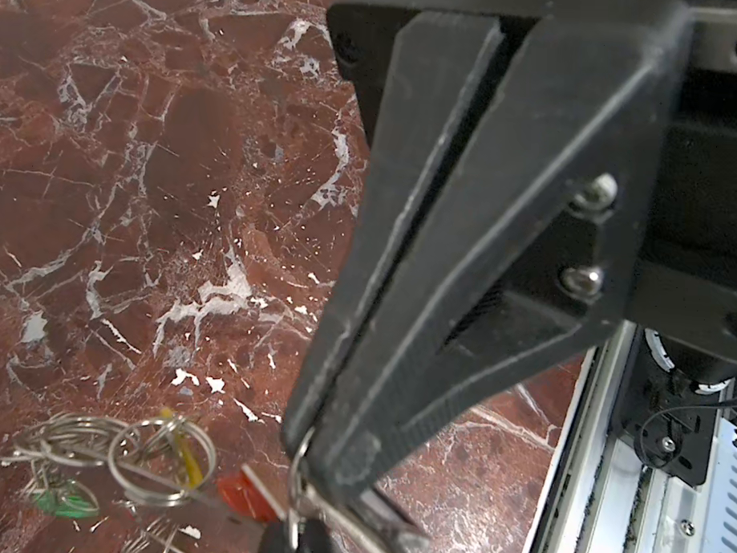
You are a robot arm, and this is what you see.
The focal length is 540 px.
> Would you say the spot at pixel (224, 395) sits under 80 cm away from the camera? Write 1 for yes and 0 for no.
1
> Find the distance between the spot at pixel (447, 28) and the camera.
Close to 10.1 cm.
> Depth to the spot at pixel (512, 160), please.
8.7 cm or so.
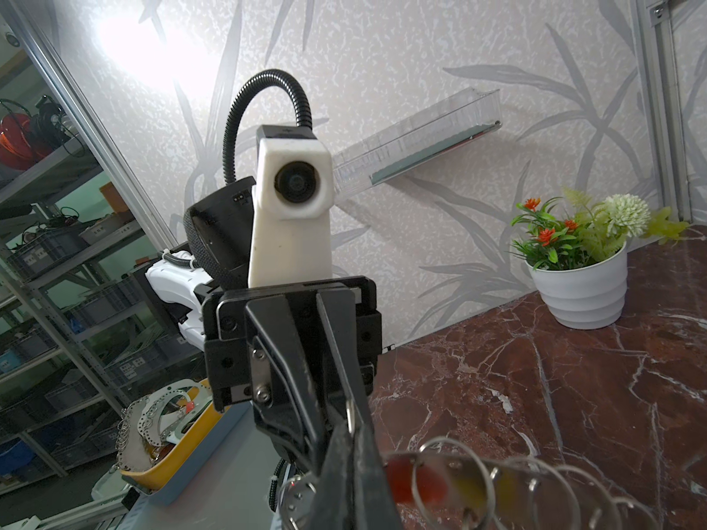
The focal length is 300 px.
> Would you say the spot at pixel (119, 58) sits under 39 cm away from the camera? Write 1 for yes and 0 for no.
0
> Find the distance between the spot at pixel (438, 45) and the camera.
Close to 56.9 cm.
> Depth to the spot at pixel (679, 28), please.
50.9 cm or so.
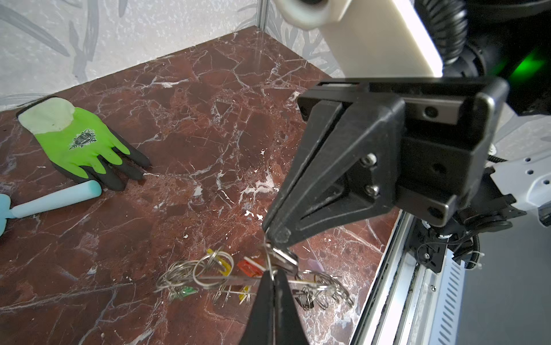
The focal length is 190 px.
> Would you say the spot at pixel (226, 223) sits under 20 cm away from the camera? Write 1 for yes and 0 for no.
0
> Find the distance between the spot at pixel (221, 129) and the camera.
Close to 44.7 cm.
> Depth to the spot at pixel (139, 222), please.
31.5 cm or so.
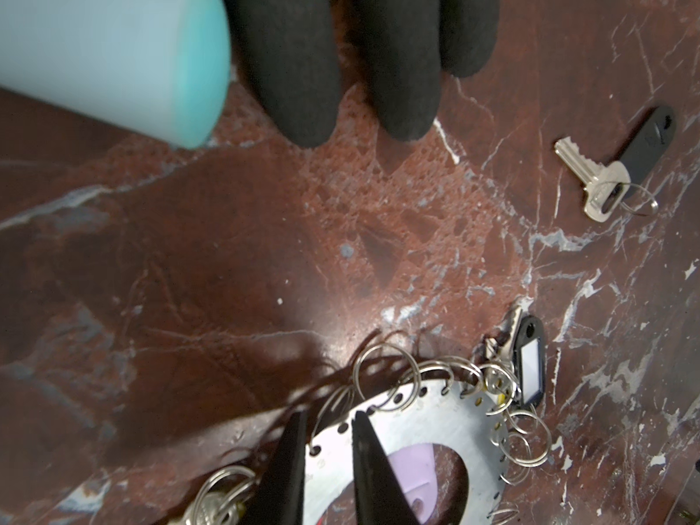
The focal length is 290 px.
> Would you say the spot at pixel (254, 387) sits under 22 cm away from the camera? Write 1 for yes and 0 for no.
1
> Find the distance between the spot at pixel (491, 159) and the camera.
Close to 11.8 cm.
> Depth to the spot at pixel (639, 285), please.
18.6 cm or so.
